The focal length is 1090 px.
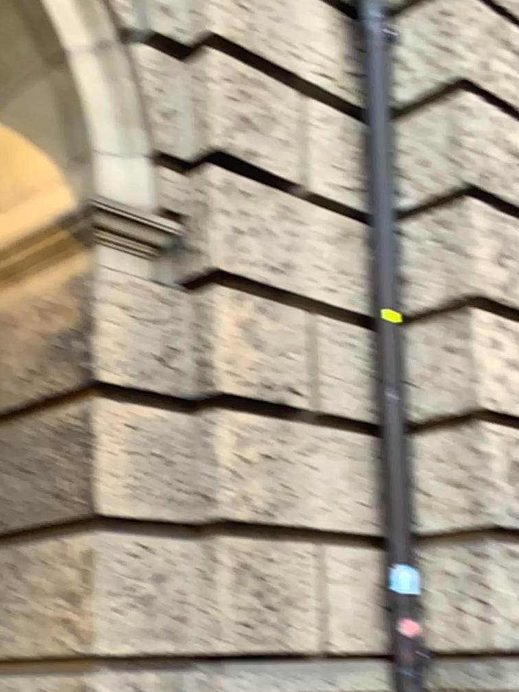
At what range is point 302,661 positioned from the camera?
429 centimetres

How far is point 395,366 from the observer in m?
4.91

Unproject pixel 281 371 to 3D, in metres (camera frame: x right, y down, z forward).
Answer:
(0.09, 0.11, 4.59)

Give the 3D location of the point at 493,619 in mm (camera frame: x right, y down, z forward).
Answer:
(968, 1127, 4472)

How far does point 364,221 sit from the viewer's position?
200 inches

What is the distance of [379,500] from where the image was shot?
4.76m

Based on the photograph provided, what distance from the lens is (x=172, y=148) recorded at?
460cm

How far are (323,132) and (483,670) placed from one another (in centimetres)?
245

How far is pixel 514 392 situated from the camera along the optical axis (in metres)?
4.82

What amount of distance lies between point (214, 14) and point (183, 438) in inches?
74.6

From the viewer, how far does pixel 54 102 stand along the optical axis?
4.49 meters

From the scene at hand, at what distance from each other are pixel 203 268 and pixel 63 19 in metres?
1.12

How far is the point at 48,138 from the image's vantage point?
4.54 m

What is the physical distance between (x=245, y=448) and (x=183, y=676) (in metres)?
0.94

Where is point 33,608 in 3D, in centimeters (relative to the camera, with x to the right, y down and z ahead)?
(-85, 99, 401)

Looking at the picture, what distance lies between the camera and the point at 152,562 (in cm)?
402
